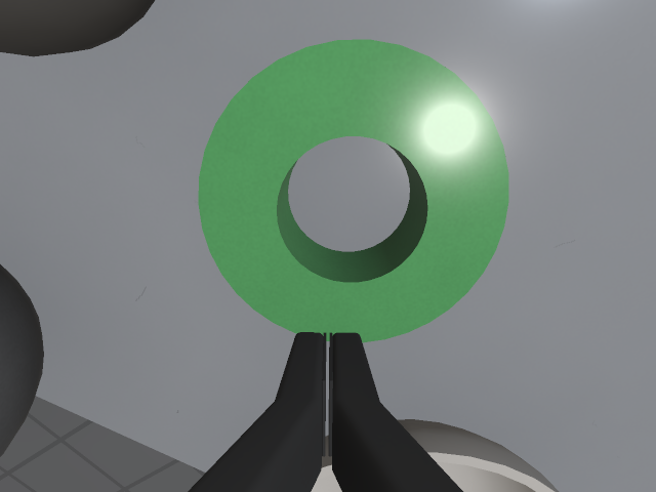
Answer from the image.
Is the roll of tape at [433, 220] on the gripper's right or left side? Right, judging by the image.
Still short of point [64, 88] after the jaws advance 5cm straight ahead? no
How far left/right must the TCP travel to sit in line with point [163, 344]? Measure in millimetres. 52mm to the left, roughly.
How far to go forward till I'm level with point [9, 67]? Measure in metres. Something like 0.024m.
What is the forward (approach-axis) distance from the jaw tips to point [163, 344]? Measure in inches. About 0.9in, forward only.
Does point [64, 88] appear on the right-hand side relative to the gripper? no
